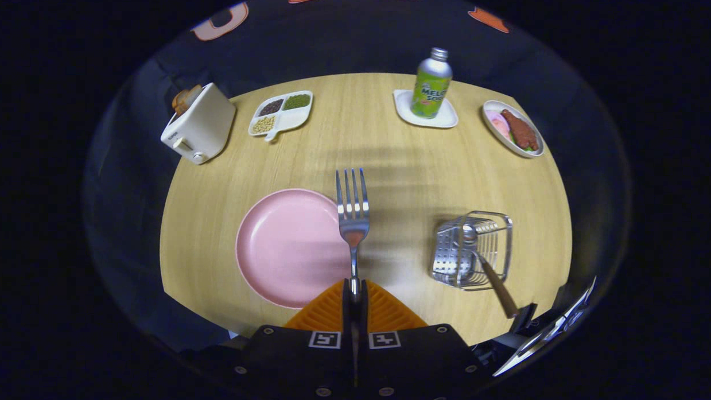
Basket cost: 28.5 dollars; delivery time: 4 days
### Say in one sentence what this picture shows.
A gripper holds a fork over a light wooden table set with a plate, a toaster, a bottle, a wire basket and some dishes of food.

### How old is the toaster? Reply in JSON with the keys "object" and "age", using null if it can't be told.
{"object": "toaster", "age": null}

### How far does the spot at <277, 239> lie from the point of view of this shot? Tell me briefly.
Looks like 28.5 cm.

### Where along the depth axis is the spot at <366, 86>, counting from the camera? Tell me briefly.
40.2 cm.

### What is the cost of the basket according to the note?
28.5 dollars

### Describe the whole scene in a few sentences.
A wide-angle view looks across a light wooden table, with a gripper at the bottom holding a metal fork upright. A pink plate lies to the left and a metal wire basket with a utensil in it stands to the right. Along the far side are a white toaster, a divided dish of small foods, a green bottle on a white dish, and a plate with brown and pink items.

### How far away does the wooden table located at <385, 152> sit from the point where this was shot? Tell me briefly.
That's 33.0 cm.

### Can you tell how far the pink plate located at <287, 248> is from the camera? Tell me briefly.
27.9 cm, roughly.

